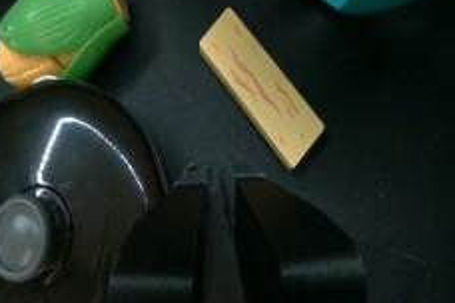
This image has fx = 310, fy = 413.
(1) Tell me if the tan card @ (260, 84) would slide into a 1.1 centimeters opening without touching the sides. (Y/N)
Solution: N
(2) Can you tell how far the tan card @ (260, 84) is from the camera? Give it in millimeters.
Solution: 169 millimeters
